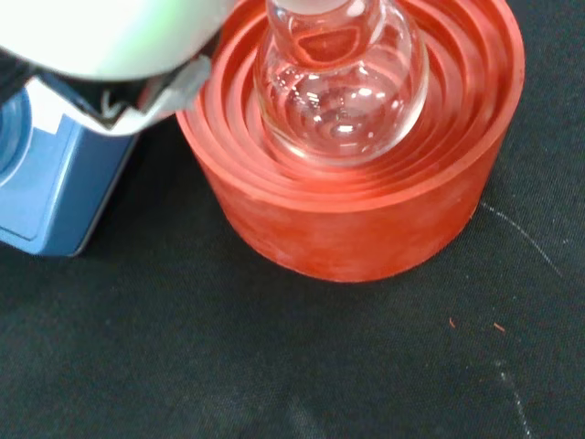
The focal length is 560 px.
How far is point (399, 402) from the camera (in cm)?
15.6
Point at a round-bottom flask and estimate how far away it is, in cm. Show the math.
Location: (340, 86)
Edge pixels: (255, 83), (426, 83)
Span in the image = 426 − 255 = 171 px
True span ≈ 4.8 cm
Distance = focal length × true span ÷ span in the image = 560 × 4.8 ÷ 171 = 15.7 cm
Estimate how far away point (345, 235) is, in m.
0.142
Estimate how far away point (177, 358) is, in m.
0.169
